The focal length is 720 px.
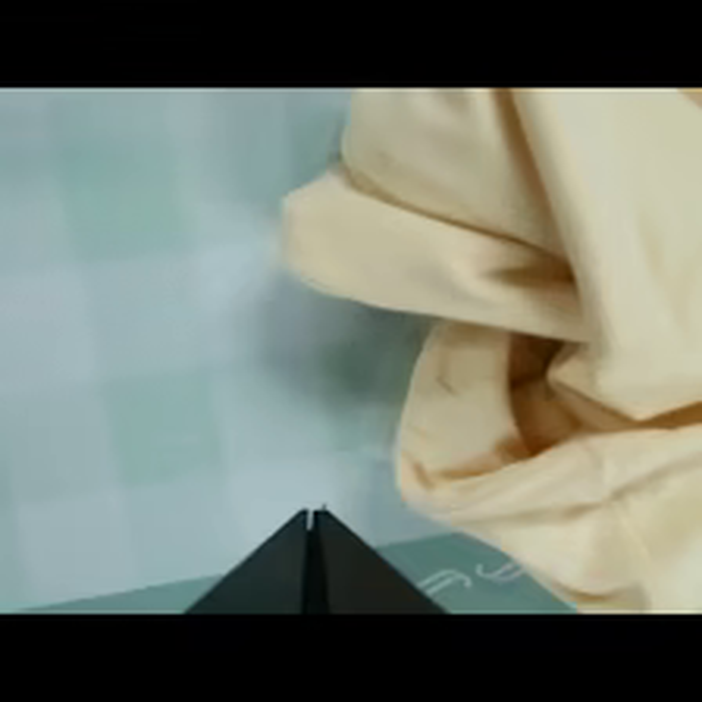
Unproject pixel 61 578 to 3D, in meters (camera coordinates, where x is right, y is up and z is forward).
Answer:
(-0.098, -0.075, 0.288)

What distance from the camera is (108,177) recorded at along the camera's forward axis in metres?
0.260

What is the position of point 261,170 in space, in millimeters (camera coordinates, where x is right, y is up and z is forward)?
(-16, 82, 268)

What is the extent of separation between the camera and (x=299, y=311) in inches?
11.06

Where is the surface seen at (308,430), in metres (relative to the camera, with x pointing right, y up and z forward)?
(0.002, -0.017, 0.292)

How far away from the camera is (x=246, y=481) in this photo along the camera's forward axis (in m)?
0.292

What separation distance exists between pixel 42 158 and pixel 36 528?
140mm

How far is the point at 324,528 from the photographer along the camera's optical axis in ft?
0.589

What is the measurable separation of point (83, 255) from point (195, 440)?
0.270 ft

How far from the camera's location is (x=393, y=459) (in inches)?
11.83

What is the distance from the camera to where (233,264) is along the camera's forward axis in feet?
0.896

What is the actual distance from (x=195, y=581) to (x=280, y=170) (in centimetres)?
16.7

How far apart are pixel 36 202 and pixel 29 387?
68mm

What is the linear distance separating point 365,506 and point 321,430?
0.038 m

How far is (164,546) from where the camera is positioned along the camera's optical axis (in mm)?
292

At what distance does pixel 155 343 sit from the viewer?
0.275 meters

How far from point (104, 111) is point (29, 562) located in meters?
0.174

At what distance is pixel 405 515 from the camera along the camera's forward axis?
0.305 meters
